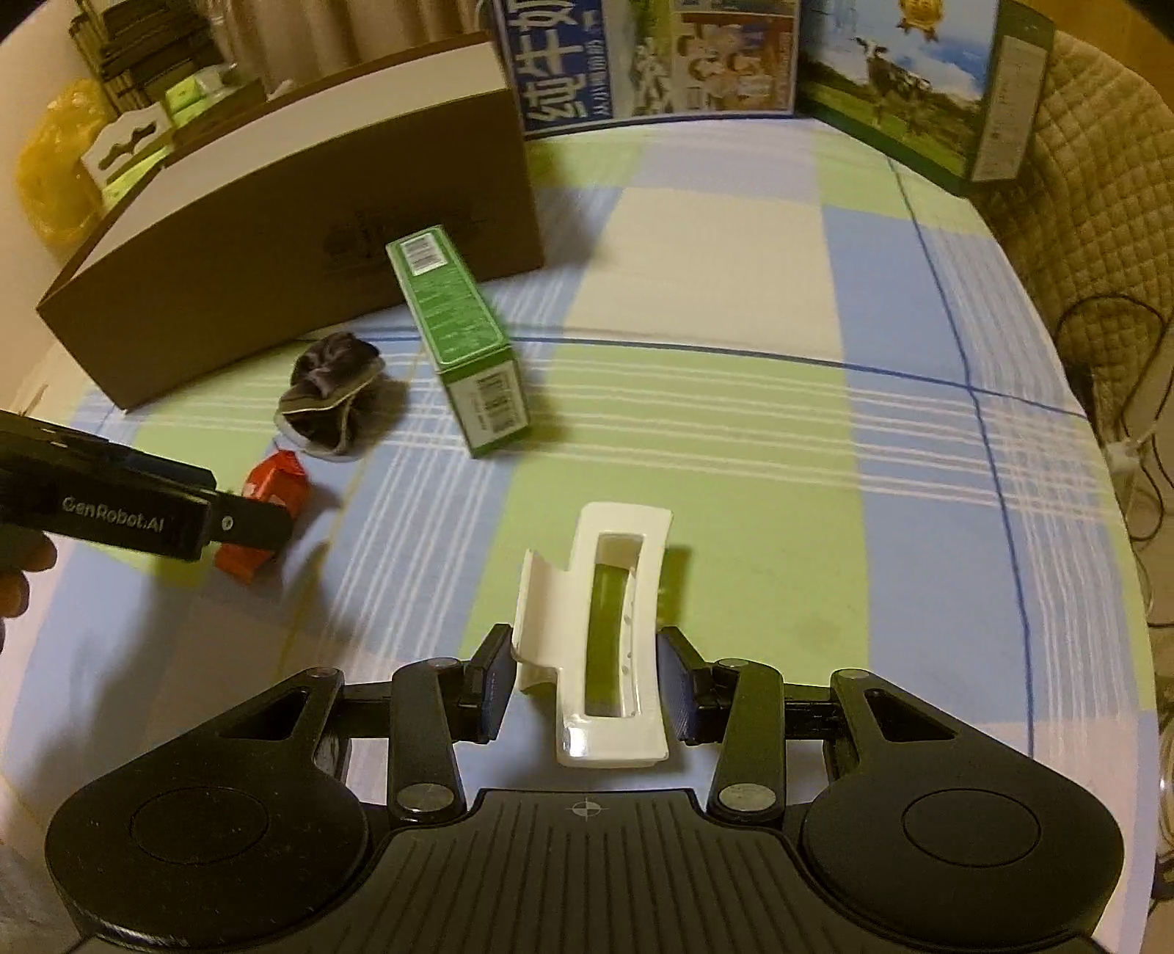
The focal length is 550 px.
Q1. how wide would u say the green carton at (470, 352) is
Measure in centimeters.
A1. Around 3.0 cm.

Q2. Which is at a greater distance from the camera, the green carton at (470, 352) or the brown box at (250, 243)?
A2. The brown box.

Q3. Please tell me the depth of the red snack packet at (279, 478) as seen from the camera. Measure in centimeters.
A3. Around 21.1 cm.

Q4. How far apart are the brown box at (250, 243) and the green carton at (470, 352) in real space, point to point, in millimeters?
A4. Around 175 mm.

